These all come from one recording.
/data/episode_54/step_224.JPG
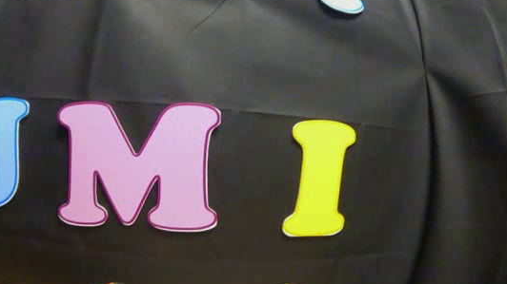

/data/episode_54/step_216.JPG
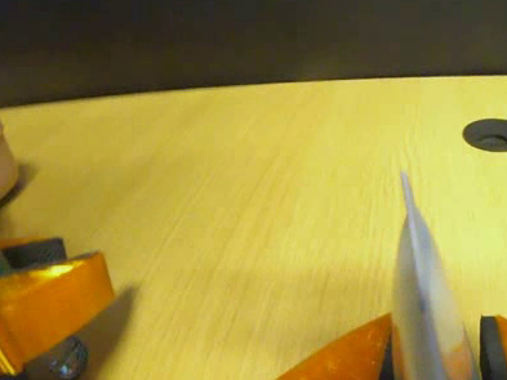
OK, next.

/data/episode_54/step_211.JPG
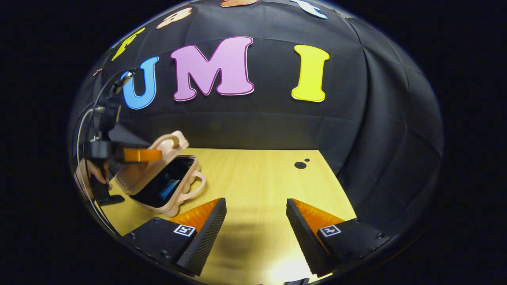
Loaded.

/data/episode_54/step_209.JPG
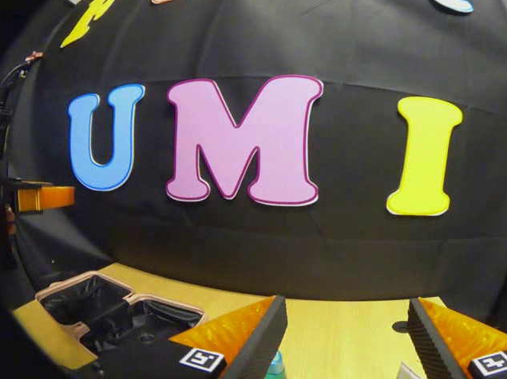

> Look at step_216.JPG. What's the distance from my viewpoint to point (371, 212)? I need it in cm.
25.5 centimetres.
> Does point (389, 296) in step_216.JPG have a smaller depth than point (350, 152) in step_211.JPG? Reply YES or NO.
YES.
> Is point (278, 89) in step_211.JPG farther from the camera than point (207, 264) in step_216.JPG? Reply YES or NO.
YES.
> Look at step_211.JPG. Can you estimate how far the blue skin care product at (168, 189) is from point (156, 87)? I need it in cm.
54.9 centimetres.
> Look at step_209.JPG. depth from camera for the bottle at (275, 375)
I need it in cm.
27.9 centimetres.
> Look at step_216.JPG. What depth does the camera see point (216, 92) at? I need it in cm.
48.7 centimetres.
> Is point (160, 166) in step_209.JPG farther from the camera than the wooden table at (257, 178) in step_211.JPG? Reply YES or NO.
YES.
